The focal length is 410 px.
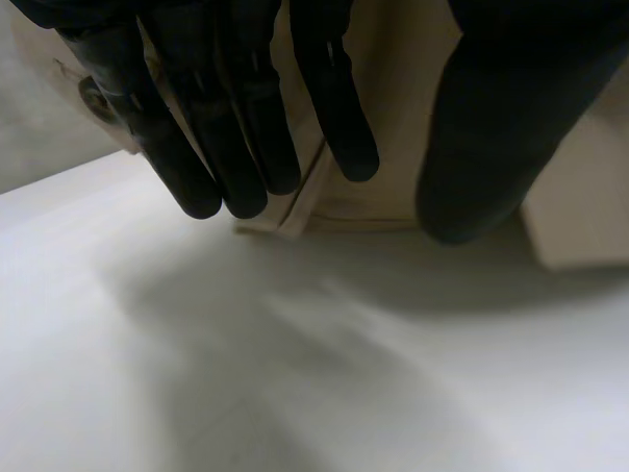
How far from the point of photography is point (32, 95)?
0.528 m

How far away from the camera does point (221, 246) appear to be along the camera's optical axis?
0.303 m

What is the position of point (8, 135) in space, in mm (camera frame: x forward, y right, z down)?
(527, -400, -131)

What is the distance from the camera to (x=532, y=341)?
0.191m

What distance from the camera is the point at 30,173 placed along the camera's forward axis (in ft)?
1.819

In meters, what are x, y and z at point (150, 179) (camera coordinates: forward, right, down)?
(0.449, -0.181, -0.062)

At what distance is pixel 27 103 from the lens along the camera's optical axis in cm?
52.7

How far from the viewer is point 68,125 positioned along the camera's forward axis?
565 mm

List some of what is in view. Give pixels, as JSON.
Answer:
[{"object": "hem", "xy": [321, 204]}]

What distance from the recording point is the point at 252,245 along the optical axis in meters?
0.296

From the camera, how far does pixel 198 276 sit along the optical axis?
279 millimetres
